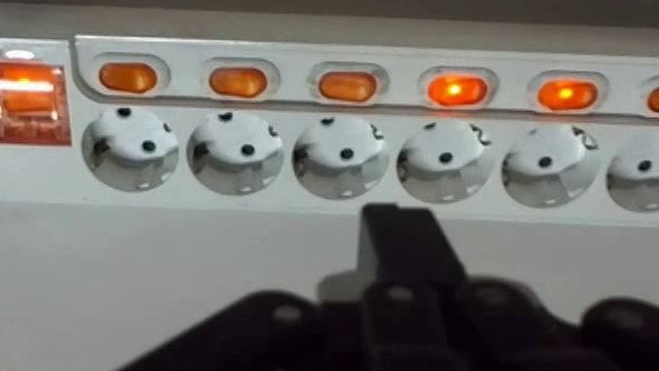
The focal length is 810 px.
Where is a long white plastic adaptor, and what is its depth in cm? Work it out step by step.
Location: (403, 82)
Endpoints: (337, 212), (344, 18)
Size in the image = sqrt((344 - 337)^2 + (212 - 18)^2) = 194 px
Physical size: about 8.0 cm
Distance = focal length * physical size / size in the image = 810 * 8.0 / 194 = 33.4 cm
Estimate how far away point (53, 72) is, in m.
0.309
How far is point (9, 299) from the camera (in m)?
0.420
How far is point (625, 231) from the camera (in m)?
0.391
